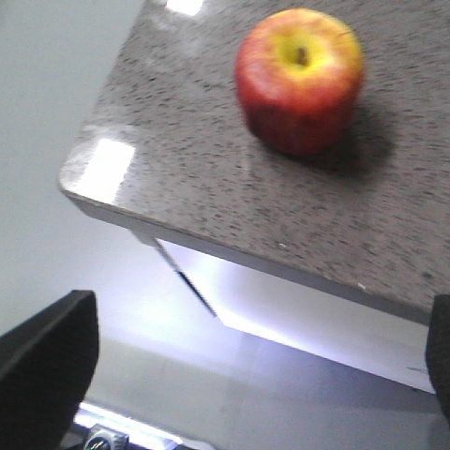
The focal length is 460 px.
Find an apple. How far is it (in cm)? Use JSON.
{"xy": [299, 60], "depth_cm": 23.4}
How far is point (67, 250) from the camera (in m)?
1.057
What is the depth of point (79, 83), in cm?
122.0
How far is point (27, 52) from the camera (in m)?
1.251
